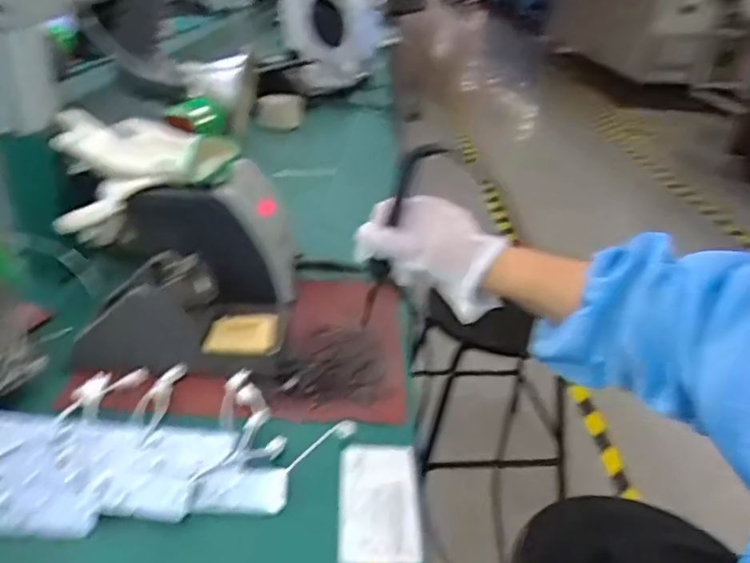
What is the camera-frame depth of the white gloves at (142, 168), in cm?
60.9
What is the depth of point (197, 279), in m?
0.524
